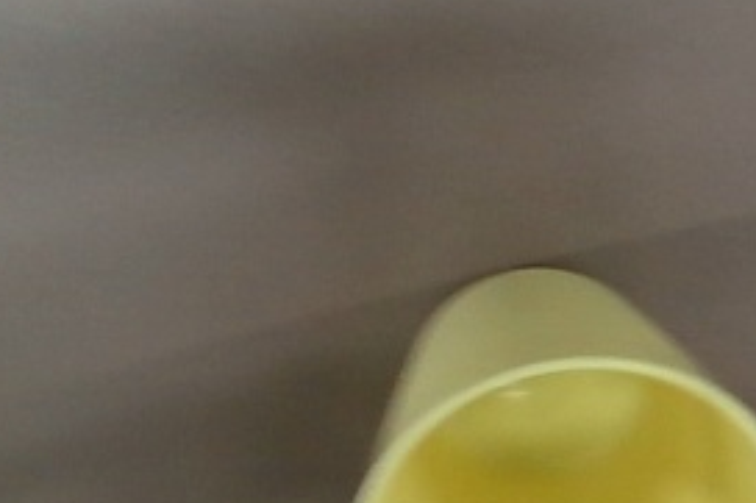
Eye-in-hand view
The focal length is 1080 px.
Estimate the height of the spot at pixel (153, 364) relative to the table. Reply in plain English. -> It's 0.0 inches up.
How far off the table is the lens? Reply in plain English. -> It's 9.4 inches up.
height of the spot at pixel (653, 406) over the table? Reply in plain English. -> It's 0.6 inches up.
